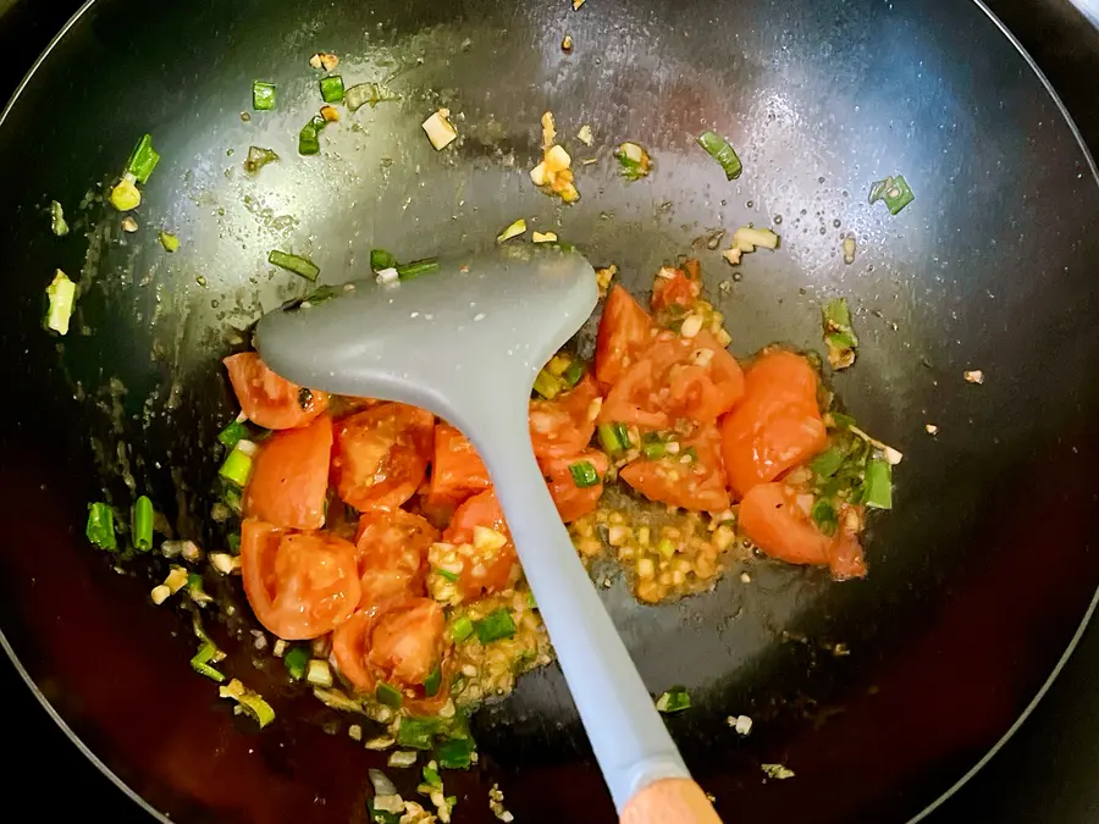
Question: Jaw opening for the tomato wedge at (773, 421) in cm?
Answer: 3.0 cm.

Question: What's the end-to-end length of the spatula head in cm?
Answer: 9.7 cm.

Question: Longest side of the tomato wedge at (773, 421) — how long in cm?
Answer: 4.8 cm.

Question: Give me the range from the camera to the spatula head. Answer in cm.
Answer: 37.1 cm.

